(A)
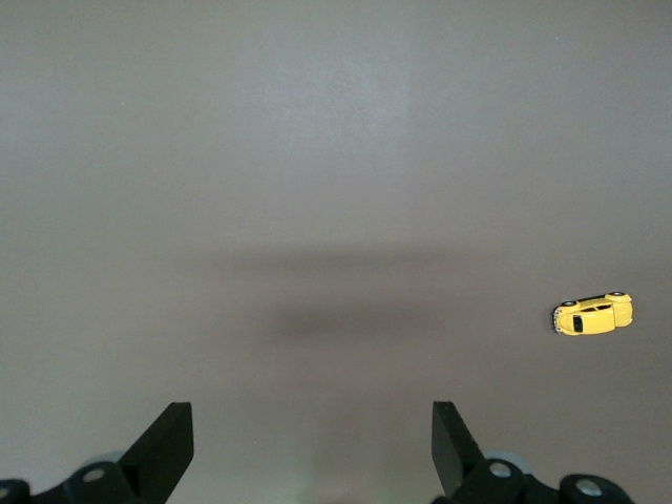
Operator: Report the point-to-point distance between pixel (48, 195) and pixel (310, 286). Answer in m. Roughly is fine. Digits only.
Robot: 0.39
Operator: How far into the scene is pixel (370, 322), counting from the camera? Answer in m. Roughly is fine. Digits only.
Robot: 0.60
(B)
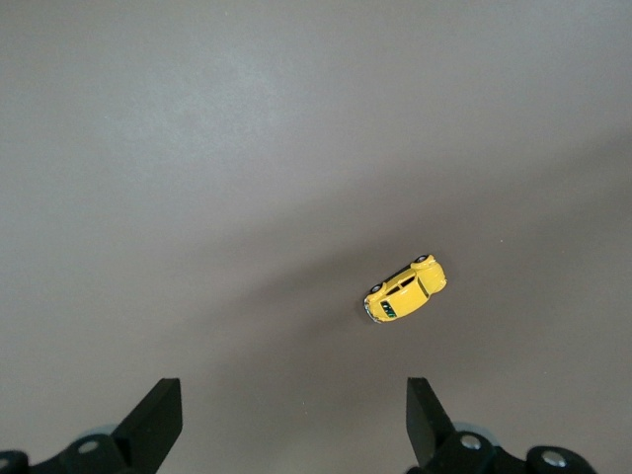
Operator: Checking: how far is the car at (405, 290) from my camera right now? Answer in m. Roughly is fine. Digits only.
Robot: 0.46
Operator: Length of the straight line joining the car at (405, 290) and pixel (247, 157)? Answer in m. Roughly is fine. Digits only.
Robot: 0.24
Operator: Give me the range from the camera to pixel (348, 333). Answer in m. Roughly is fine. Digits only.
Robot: 0.50
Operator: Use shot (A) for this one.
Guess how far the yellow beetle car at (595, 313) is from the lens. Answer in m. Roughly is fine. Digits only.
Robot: 0.56
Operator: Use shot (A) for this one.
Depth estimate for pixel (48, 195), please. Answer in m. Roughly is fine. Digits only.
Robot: 0.56
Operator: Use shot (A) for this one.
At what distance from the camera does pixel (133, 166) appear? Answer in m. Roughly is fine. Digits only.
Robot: 0.55
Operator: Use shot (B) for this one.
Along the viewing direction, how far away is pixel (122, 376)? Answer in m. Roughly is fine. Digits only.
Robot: 0.47
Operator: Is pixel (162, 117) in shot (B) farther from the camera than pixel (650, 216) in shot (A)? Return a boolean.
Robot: False
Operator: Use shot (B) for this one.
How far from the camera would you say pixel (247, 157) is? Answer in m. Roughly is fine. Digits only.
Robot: 0.44
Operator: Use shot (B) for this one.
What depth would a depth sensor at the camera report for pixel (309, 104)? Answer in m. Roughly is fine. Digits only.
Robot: 0.43
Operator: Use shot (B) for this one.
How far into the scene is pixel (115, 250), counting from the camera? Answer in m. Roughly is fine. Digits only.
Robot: 0.44
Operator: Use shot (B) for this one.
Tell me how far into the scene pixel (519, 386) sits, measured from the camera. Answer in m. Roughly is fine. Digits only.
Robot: 0.56
